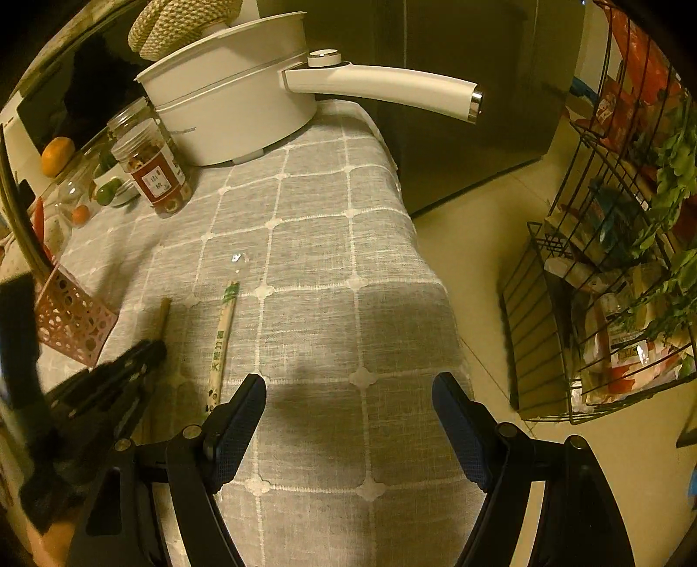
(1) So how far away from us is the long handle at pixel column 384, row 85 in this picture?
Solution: 17.8 centimeters
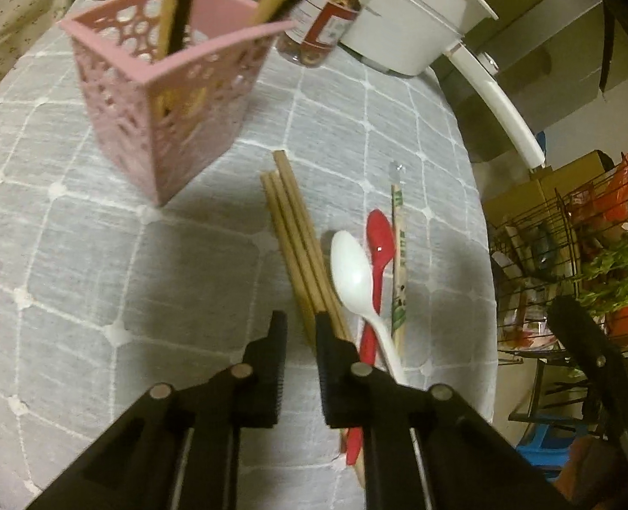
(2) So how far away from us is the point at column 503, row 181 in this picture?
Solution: 118.3 centimeters
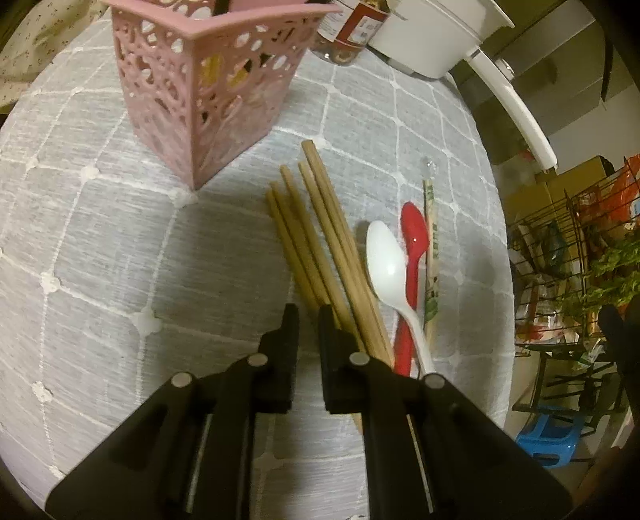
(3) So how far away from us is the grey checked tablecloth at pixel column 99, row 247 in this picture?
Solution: 9.6 centimeters
